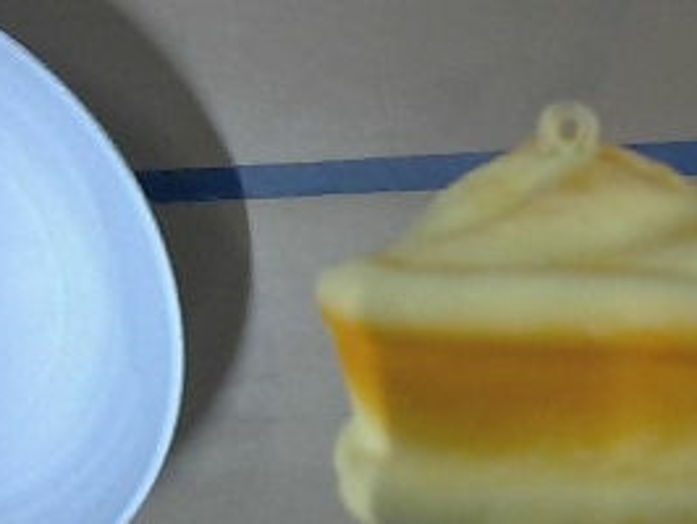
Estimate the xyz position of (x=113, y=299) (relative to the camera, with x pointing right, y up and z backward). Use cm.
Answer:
(-6.7, -1.1, -36.3)

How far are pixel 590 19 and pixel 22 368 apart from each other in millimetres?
197

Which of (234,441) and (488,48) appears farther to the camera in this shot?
(234,441)

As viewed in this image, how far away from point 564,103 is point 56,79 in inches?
5.20

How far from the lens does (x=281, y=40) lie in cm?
33.2

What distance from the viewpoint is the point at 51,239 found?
36.3cm

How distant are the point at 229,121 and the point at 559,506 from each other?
24.3 centimetres

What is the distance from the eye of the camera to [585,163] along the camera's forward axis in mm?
125

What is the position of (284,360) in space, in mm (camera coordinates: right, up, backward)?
(-18, -29, -365)

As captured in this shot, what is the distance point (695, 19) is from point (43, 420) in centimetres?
22.5

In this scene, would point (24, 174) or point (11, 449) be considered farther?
point (11, 449)

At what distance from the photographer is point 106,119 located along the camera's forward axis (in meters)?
0.349

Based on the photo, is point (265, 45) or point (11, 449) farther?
point (11, 449)

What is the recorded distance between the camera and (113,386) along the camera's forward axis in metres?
0.370

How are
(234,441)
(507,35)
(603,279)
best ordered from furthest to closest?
(234,441)
(507,35)
(603,279)

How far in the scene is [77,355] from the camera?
374mm

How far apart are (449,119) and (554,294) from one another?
0.224m

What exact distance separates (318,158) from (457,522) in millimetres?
233

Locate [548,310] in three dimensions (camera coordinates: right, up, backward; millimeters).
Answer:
(18, -4, -110)

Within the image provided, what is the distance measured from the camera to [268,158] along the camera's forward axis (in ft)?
1.129

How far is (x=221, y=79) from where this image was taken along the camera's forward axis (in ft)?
1.112

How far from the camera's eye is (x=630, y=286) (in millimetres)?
110

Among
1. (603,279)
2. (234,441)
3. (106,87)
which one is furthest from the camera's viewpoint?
(234,441)
